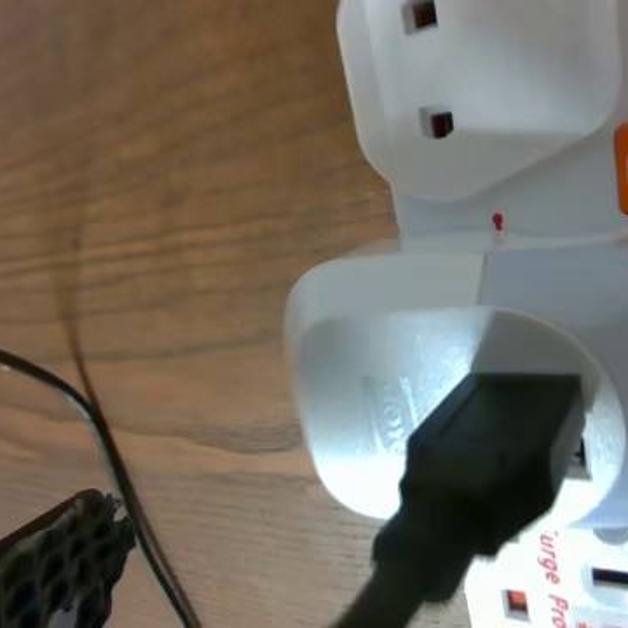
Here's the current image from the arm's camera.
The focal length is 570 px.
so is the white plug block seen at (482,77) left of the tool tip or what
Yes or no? No
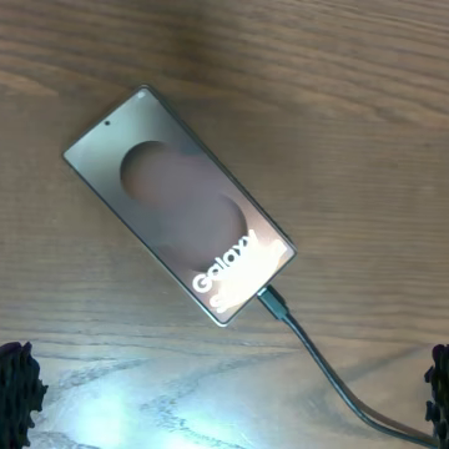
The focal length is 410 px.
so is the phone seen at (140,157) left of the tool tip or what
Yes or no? Yes
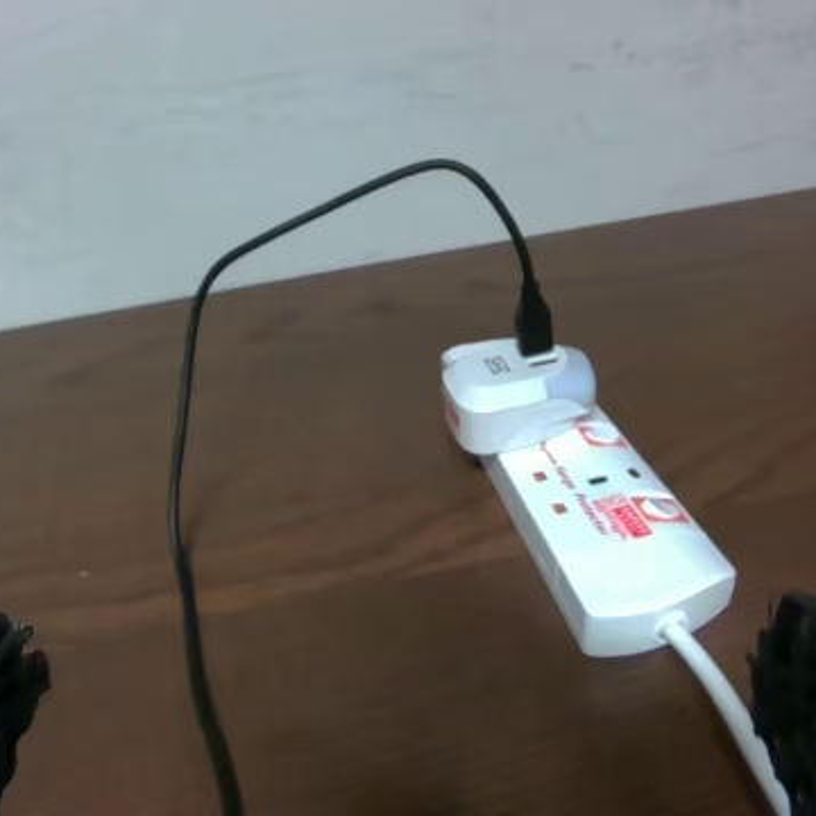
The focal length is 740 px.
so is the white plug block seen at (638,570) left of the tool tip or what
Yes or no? No
